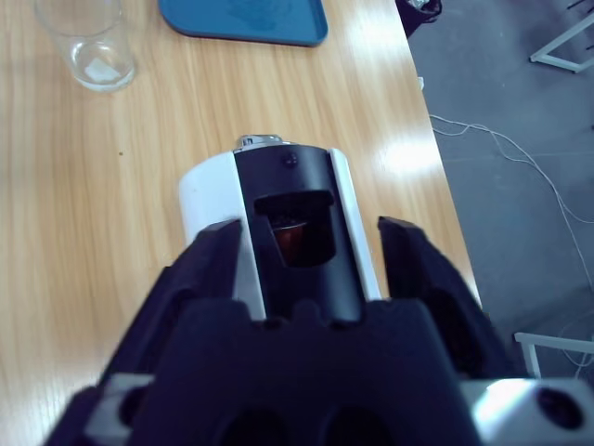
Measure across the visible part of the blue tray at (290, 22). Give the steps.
Actual size ~ 23.1 cm
Opposite edges: (168, 23), (327, 23)
Size in pixels = 327 - 168 = 159 px
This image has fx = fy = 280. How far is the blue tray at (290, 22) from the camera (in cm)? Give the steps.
Distance = focal length * actual size / size in pixels = 280 * 23.1 / 159 = 40.7 cm
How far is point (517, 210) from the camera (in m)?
1.649
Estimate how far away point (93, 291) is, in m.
0.275
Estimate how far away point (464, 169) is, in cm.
155.0
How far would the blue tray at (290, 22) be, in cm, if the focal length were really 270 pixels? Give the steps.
Distance = focal length * actual size / size in pixels = 270 * 23.1 / 159 = 39.2 cm
